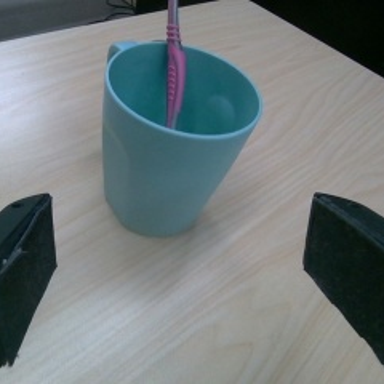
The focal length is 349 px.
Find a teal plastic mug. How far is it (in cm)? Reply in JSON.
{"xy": [176, 144], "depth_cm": 16.5}
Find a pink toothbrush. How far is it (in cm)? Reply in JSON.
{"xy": [175, 72], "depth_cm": 21.2}
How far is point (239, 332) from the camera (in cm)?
21.1
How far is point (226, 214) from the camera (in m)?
0.27
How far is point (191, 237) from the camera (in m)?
0.25
